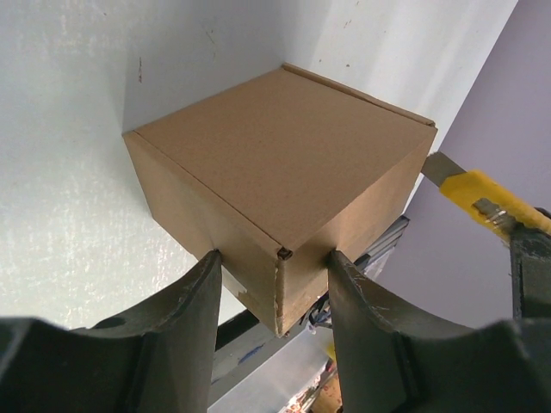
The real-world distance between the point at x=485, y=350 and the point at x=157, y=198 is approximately 0.156 m.
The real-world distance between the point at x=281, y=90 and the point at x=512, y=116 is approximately 0.627 m.
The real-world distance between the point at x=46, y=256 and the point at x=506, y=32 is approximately 0.760 m.
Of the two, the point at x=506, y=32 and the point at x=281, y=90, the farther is the point at x=506, y=32.
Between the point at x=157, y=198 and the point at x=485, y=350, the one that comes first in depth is the point at x=485, y=350.
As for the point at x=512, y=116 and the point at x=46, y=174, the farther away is the point at x=512, y=116.
